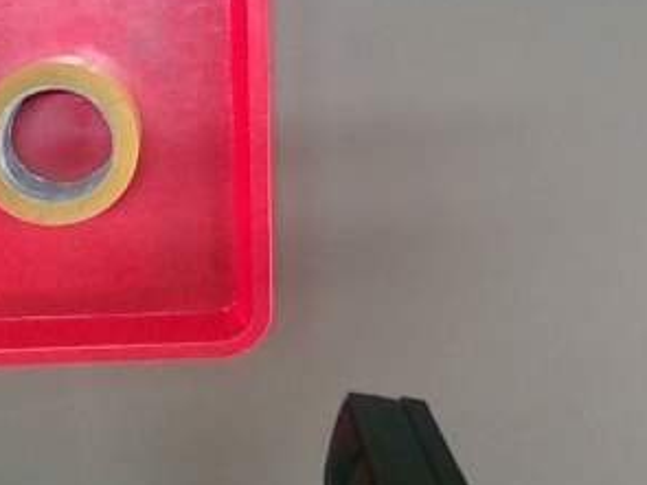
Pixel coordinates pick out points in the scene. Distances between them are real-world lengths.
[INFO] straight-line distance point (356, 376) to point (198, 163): 20.9 cm
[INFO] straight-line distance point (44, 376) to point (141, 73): 24.5 cm
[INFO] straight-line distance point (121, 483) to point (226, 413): 10.3 cm
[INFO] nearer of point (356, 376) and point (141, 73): point (141, 73)
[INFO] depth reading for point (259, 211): 60.2 cm
